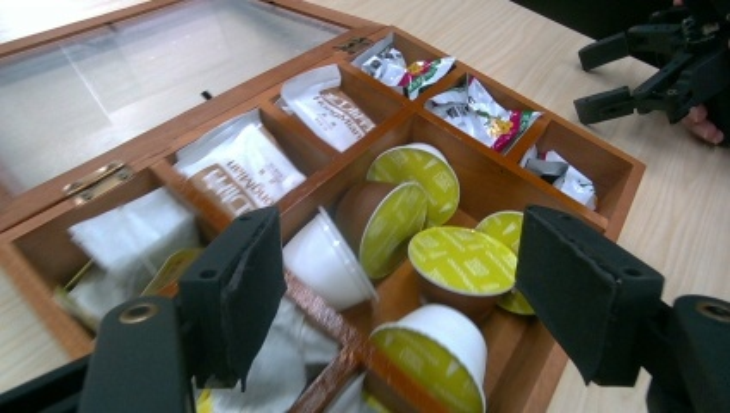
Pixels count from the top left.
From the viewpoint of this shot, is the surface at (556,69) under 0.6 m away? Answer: Yes
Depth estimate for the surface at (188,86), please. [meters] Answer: About 0.277 m.
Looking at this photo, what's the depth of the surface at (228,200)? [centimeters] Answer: It's about 18.0 cm away.
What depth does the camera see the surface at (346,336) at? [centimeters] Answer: About 13.6 cm from the camera.
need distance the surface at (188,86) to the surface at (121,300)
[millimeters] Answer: Around 185 mm, point to point.
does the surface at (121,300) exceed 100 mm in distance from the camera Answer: Yes
